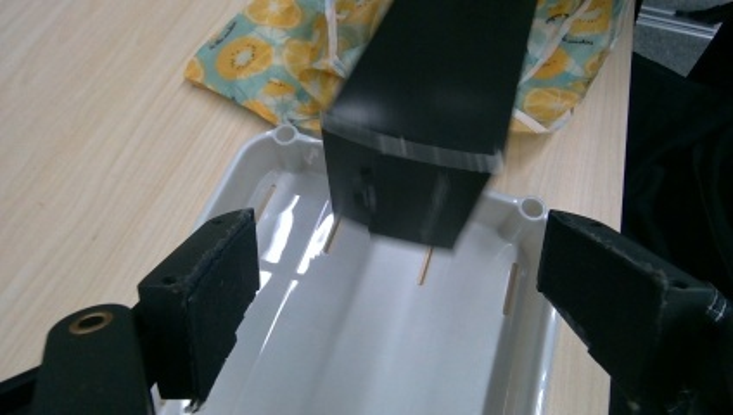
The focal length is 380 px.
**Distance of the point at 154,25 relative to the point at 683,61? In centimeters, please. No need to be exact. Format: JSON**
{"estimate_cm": 145}

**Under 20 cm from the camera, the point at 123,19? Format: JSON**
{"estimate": false}

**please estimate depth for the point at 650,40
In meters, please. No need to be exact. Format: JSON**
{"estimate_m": 1.19}

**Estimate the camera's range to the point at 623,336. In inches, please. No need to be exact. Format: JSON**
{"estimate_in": 3}

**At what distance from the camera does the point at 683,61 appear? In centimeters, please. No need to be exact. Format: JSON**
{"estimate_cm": 115}

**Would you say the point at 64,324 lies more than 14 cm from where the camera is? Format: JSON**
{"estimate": false}

